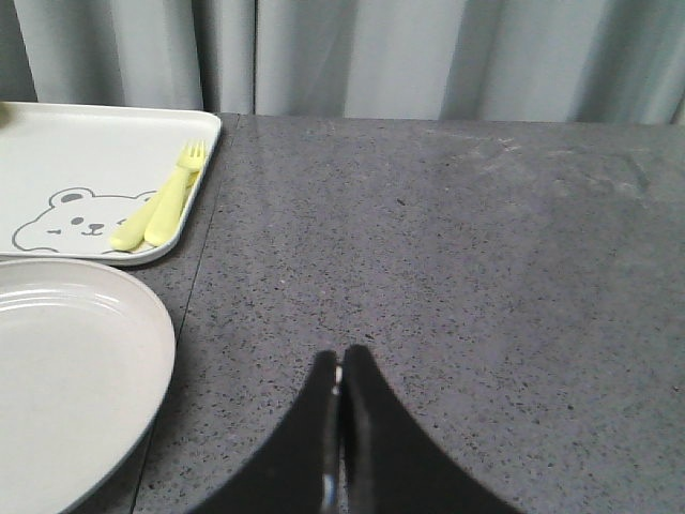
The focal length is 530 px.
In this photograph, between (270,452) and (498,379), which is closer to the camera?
(270,452)

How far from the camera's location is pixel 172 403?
30.4 cm

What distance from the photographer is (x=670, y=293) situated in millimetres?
406

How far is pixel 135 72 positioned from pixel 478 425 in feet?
1.75

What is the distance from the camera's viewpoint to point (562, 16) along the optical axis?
1.987 feet

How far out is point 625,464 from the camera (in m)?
0.29

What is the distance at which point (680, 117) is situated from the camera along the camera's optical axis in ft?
2.23

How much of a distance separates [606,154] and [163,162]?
481mm

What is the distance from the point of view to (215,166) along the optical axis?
0.53 m

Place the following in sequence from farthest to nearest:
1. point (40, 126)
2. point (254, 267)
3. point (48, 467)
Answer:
point (40, 126) → point (254, 267) → point (48, 467)

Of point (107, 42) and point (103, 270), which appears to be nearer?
point (103, 270)

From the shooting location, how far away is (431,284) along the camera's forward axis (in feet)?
1.31

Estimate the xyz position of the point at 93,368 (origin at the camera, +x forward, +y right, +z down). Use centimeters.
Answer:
(31.7, -14.7, 7.4)

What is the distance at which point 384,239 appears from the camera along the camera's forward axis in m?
0.44

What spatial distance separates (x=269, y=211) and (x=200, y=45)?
10.29 inches

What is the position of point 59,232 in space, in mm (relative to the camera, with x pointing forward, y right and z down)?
(419, -220, -9)

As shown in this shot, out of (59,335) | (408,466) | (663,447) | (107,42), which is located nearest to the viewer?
(408,466)

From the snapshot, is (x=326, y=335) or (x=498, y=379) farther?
(x=326, y=335)

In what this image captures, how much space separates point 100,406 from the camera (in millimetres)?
296

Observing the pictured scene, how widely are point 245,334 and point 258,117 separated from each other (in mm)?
354

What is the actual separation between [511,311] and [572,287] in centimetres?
6.3

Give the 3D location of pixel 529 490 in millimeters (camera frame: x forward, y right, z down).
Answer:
(272, 97, 126)

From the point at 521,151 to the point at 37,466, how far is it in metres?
0.53
